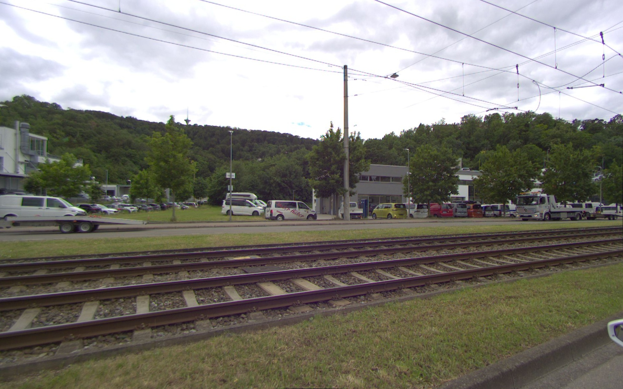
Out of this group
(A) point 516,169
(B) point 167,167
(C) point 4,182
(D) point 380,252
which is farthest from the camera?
(C) point 4,182

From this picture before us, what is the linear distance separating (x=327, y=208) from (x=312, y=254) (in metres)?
47.2

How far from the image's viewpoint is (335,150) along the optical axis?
91.0 ft

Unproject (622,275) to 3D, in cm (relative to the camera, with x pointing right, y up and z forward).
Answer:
(555, -136, 574)

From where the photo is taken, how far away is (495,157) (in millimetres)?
37345

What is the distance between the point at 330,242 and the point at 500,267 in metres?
4.85

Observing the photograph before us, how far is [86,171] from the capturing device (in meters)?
35.1

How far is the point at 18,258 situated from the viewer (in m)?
7.21

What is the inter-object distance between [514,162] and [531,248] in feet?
100

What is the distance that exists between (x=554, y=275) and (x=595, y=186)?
5639 cm

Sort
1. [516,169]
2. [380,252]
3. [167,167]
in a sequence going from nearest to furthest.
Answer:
1. [380,252]
2. [167,167]
3. [516,169]

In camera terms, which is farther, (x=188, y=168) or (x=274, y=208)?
(x=274, y=208)

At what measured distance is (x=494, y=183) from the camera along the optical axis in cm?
3899

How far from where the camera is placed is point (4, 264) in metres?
6.56

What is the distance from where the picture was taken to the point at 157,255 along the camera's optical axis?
7871mm

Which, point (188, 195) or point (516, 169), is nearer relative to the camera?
point (516, 169)

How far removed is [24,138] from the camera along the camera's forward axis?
60.5m

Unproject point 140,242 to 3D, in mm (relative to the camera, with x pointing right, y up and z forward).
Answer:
(-5002, -1257, 9218)

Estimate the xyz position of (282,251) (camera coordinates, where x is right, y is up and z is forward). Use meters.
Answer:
(-0.92, -1.52, 9.28)

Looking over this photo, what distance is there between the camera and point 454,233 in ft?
45.7

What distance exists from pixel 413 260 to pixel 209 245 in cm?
563

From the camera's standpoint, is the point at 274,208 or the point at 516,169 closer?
the point at 274,208

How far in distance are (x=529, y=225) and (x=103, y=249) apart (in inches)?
771
